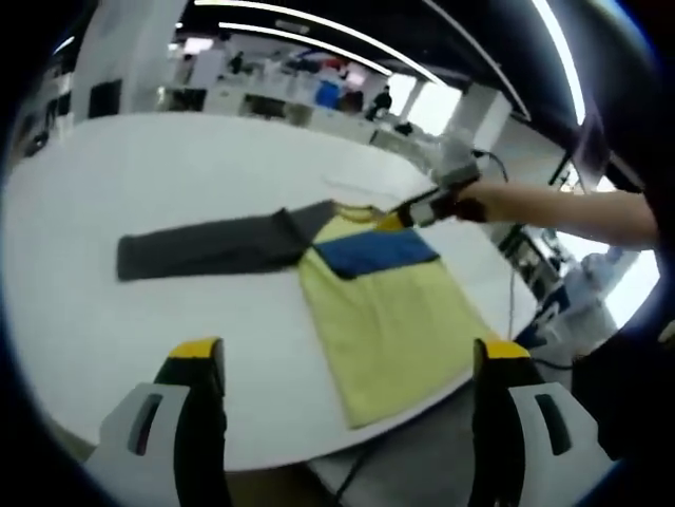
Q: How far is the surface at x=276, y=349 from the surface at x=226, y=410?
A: Around 10 cm
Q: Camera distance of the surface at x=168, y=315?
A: Around 20 cm
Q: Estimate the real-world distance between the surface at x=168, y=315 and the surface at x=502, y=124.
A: Around 544 cm
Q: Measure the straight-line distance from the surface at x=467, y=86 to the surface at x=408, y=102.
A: Around 183 cm
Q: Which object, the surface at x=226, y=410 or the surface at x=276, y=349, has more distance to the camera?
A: The surface at x=276, y=349
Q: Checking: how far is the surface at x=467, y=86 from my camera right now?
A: Around 367 cm
